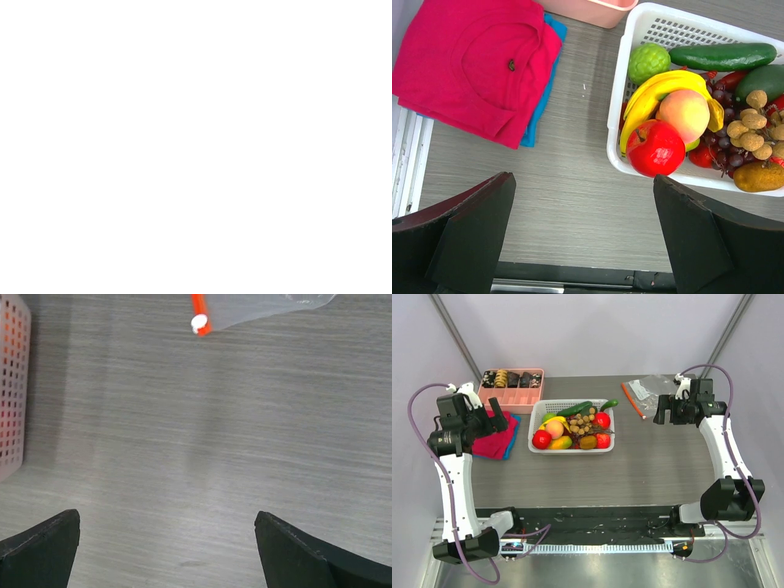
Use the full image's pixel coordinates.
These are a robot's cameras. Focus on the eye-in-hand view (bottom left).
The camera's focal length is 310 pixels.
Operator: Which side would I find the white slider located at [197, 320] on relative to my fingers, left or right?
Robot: right
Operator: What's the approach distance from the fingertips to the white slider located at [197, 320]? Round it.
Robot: around 0.22 meters
